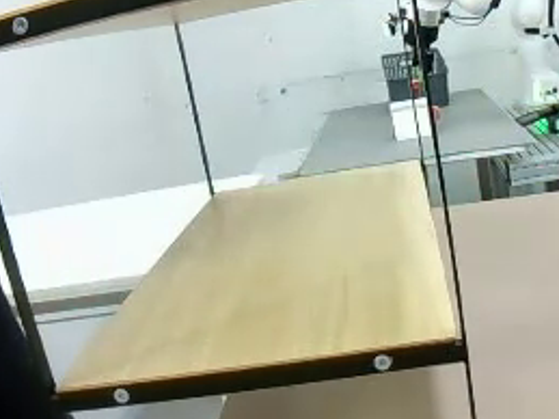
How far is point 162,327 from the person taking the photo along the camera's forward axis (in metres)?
0.42

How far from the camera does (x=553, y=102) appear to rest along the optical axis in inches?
92.32

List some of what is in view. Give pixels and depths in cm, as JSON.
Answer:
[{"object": "shelf", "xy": [281, 266], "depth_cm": 48.7}]

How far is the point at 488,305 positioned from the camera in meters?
0.76

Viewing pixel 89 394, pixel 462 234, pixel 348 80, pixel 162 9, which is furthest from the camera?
pixel 348 80

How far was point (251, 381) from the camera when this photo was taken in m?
0.35

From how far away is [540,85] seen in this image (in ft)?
8.07

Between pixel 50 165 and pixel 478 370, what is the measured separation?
6.311ft

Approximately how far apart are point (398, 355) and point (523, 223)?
2.282ft

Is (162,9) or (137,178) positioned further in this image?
(137,178)

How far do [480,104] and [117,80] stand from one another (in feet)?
4.48

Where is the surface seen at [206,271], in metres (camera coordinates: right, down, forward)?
(-0.048, 0.039, 0.503)

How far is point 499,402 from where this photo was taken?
577 mm

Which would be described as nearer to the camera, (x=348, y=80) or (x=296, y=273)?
(x=296, y=273)

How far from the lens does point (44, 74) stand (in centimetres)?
240.0

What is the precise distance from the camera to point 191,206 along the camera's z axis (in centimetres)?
147.6

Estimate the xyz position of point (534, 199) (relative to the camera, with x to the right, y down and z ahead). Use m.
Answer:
(0.361, -0.017, 1.074)

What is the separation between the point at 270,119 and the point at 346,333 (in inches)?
124.39
